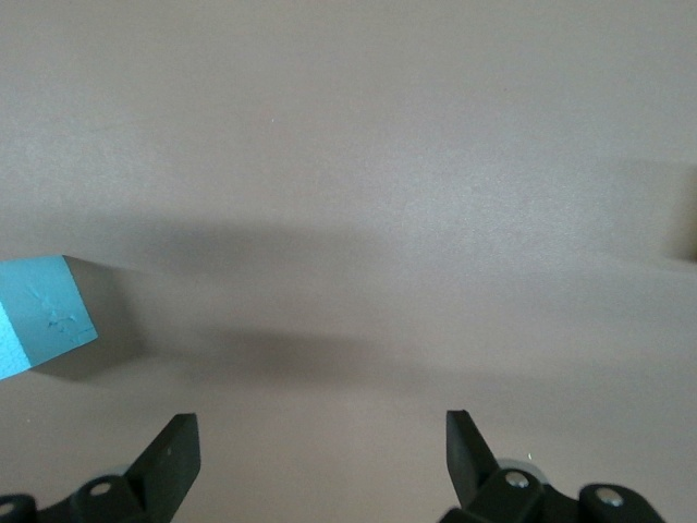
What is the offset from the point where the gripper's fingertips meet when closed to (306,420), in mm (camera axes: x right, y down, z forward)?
(-19, 44, 115)

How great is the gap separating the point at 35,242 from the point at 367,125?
227 millimetres

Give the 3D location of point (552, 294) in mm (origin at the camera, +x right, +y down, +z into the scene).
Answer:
(131, 20, 272)

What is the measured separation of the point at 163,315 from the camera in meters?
0.274

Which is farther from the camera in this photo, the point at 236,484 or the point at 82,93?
the point at 236,484

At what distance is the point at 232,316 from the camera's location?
27.4 centimetres

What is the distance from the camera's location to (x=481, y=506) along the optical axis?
0.304 ft

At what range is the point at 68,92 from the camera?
0.857ft

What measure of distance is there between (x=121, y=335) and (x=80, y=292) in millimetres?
38

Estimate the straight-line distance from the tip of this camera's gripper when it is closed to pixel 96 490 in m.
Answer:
0.081

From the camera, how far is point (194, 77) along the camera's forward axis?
26.1cm

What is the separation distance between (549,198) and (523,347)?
9.7 centimetres

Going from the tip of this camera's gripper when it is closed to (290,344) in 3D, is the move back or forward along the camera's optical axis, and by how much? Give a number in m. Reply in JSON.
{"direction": "forward", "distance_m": 0.111}

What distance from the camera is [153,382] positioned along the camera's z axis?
0.910 feet

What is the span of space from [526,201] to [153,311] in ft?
0.825

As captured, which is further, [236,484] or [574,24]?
[236,484]

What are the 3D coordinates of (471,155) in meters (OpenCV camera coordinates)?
(0.076, -0.068, 0.265)

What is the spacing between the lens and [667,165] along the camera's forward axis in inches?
10.48

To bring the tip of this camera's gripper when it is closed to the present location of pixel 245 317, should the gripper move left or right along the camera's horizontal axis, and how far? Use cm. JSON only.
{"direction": "left", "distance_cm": 5.8}

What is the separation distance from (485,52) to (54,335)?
30.7cm

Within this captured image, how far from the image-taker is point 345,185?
266 mm

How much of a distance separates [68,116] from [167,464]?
241mm

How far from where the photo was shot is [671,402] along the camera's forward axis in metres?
0.278

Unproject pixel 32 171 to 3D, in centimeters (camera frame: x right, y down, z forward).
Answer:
(-20.3, -5.8, 26.6)

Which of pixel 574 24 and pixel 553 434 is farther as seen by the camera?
pixel 553 434
